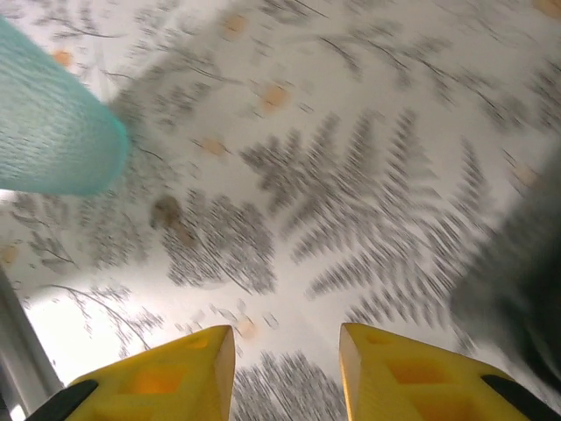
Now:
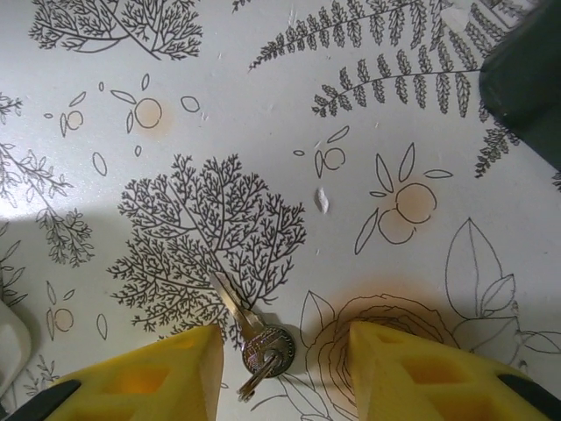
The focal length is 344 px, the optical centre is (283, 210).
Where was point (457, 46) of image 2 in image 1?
[430, 284]
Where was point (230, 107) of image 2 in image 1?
[297, 323]
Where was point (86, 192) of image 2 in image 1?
hidden
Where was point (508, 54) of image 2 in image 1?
[460, 293]
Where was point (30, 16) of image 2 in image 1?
[168, 265]
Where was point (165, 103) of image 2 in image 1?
[255, 320]
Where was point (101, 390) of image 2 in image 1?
on the gripper
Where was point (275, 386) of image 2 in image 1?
out of view
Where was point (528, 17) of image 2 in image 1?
[468, 267]
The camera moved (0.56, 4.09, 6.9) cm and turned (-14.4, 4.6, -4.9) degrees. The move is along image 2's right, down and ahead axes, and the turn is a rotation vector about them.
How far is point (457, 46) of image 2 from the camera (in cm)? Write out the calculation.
Match in image 1: (430, 284)
Lens distortion: small
Corrected for the turn = (430, 284) rotated by (14.4, -4.6, 4.9) degrees = (392, 206)
Parallax in y = 206 - 46 = 160 px
Pixels from centre = 206 - 210 = -4 px
Depth = (focal length · move down - pixels from centre · move ahead) / parallax = (344 · 4.09 - (-4) · 6.9) / 160 = (1406.96 - (-27.6)) / 160 = 1434.56 / 160 = 9.0 cm
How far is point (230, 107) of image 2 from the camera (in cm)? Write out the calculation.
Match in image 1: (297, 323)
Lens distortion: small
Corrected for the turn = (297, 323) rotated by (14.4, -4.6, 4.9) degrees = (264, 232)
Parallax in y = 232 - 107 = 125 px
Pixels from centre = 232 - 210 = 22 px
Depth = (focal length · move down - pixels from centre · move ahead) / parallax = (344 · 4.09 - 22 · 6.9) / 125 = (1406.96 - 151.8) / 125 = 1255.16 / 125 = 10.0 cm
